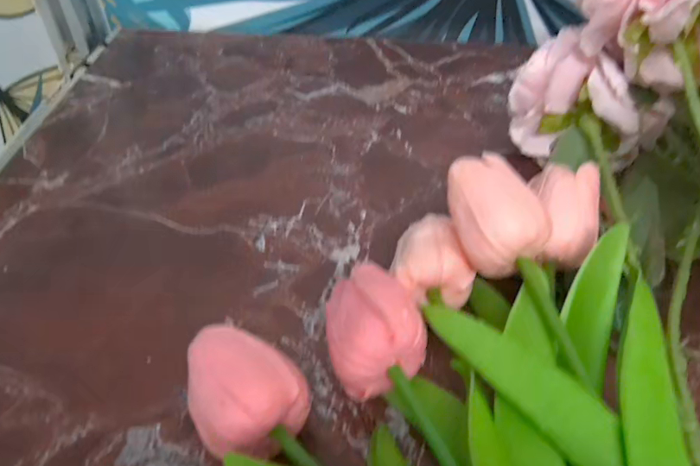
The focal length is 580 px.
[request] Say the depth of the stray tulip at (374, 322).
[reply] Around 0.196 m.
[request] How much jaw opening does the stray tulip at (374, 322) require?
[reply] Around 0.033 m.
